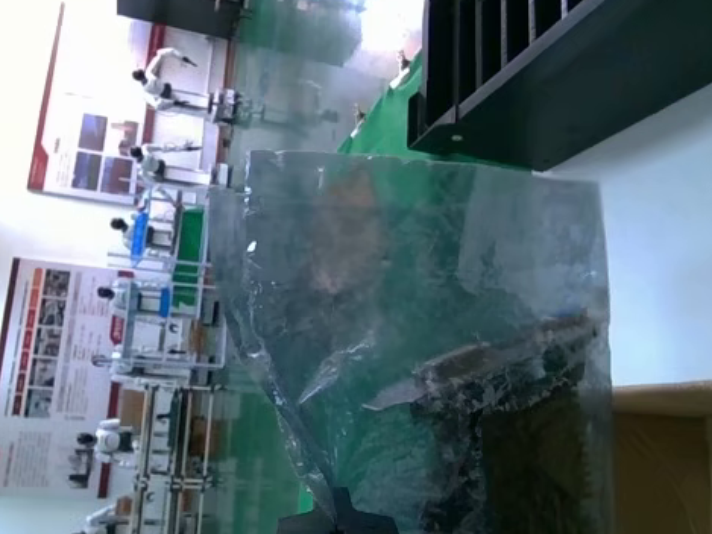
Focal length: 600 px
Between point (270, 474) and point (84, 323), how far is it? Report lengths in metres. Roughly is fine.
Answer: 3.9
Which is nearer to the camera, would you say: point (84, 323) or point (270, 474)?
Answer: point (270, 474)
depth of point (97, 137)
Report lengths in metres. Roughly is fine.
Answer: 7.4
